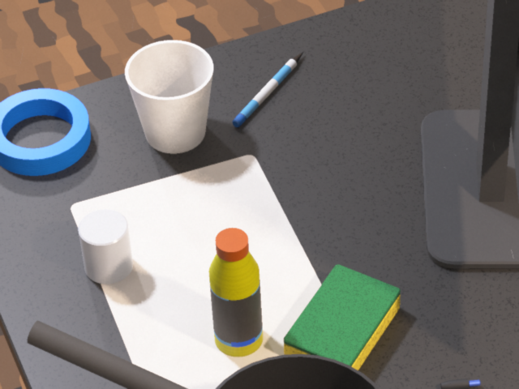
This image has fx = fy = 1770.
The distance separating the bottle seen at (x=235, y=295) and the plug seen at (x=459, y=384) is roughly 22 cm.
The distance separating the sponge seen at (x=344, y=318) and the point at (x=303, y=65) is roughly 39 cm.
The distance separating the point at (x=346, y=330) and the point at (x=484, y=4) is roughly 53 cm.
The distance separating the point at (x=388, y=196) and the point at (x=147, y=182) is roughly 25 cm.
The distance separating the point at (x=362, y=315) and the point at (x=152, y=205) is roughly 27 cm.
